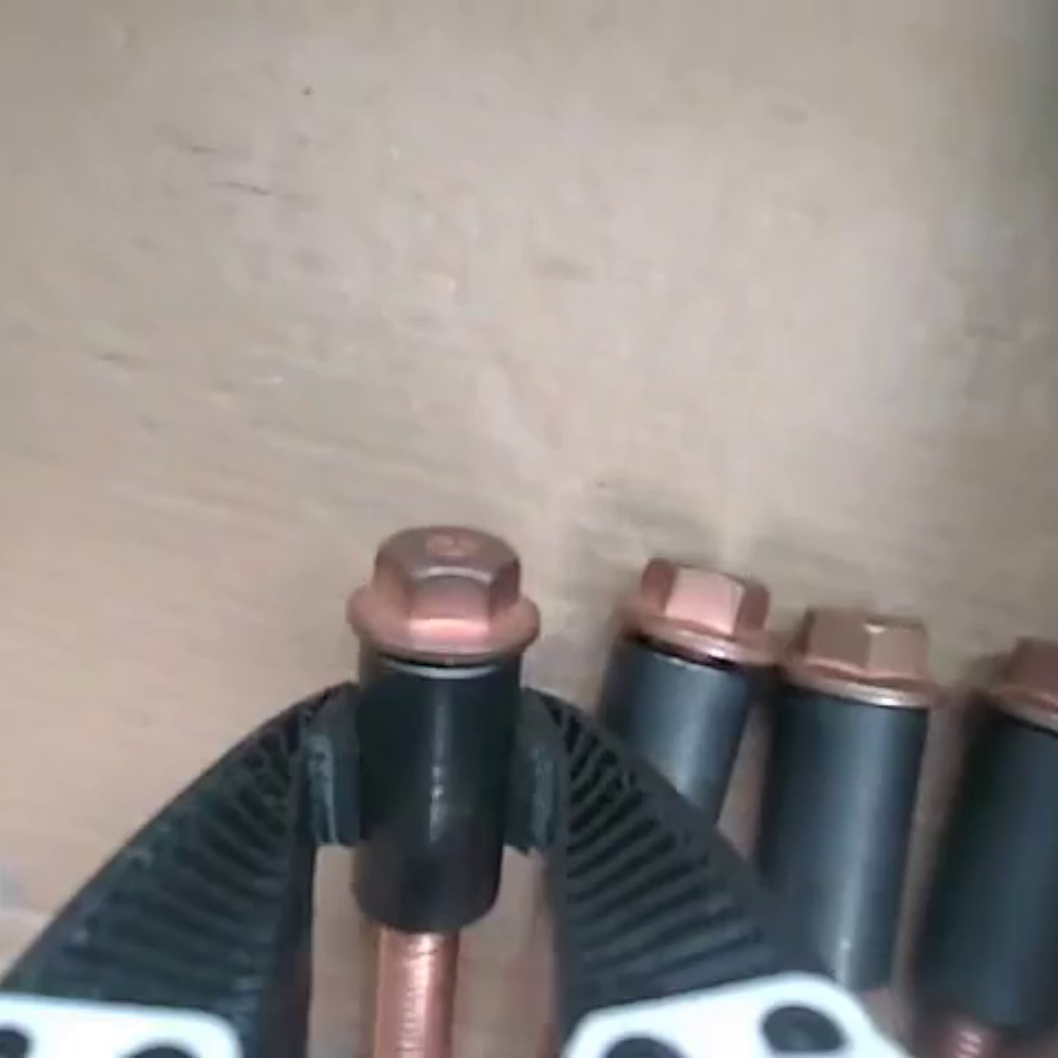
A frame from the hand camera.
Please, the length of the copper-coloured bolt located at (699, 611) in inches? 0.7 in
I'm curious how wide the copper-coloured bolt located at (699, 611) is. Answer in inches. 0.5 in
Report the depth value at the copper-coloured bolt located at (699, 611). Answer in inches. 5.1 in
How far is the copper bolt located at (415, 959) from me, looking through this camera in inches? 4.7 in
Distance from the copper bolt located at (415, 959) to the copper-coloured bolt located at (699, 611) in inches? 2.2 in
